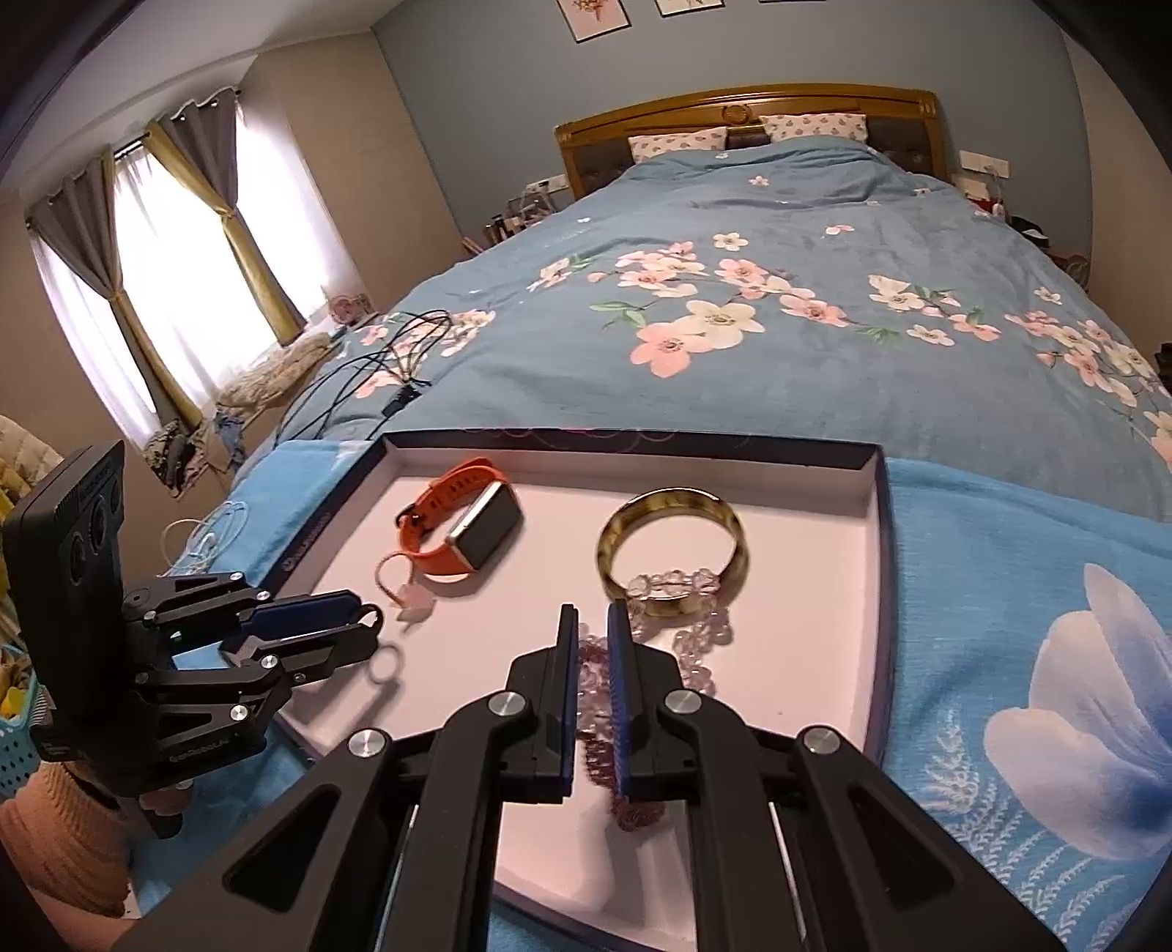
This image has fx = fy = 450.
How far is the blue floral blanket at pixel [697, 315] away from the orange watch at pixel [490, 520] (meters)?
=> About 0.351 metres, straight-line.
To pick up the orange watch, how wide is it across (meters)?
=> It's about 0.062 metres across.
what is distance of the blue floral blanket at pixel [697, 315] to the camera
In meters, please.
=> Around 0.440 metres.
